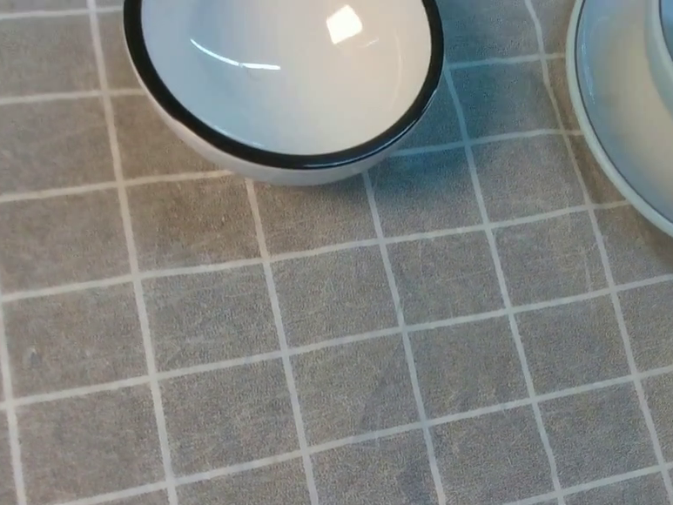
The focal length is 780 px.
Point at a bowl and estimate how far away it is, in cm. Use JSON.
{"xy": [287, 84], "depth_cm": 30.9}
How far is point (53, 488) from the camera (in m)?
0.275
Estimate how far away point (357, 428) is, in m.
0.304
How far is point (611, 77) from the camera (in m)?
0.361
